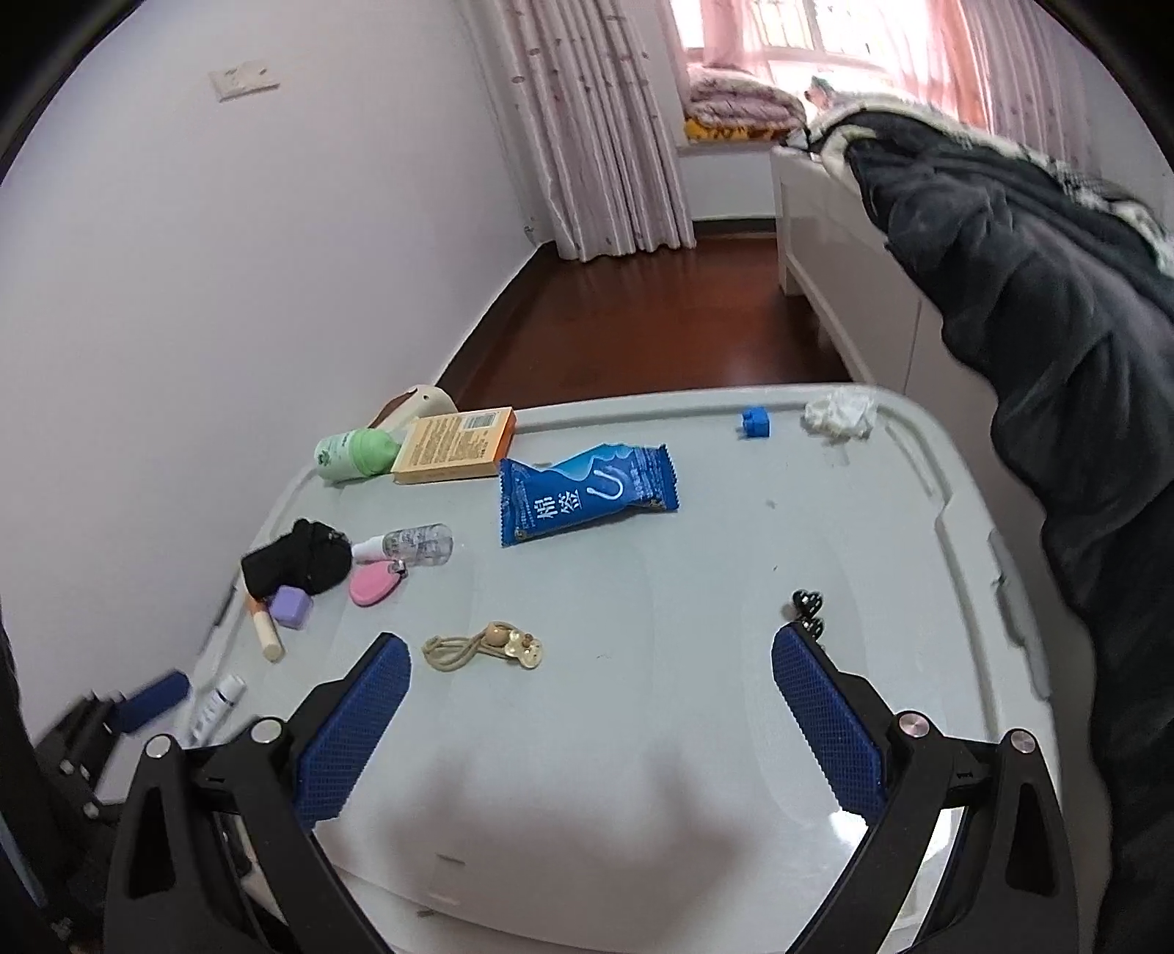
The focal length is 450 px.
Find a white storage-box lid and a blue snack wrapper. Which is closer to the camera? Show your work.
White storage-box lid: at (659, 735), depth ≈ 20.6 cm
Blue snack wrapper: at (587, 494), depth ≈ 29.0 cm
Depths: 20.6 < 29.0
Closer to the camera: white storage-box lid
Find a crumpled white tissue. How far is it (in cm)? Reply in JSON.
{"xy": [840, 415], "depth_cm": 28.8}
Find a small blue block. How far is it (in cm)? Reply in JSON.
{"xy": [756, 424], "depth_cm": 31.0}
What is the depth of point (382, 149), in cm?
75.3
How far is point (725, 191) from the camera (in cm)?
149.1
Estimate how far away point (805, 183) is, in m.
0.707
